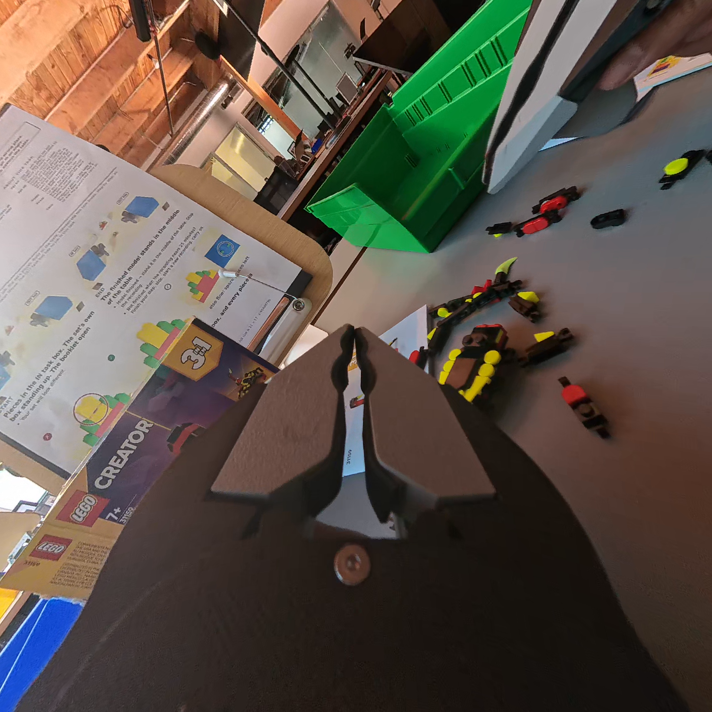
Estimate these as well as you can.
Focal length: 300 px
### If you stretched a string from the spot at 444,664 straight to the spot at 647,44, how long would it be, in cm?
Approx. 23.7 centimetres.

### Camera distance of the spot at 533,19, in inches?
Approx. 6.6 inches.

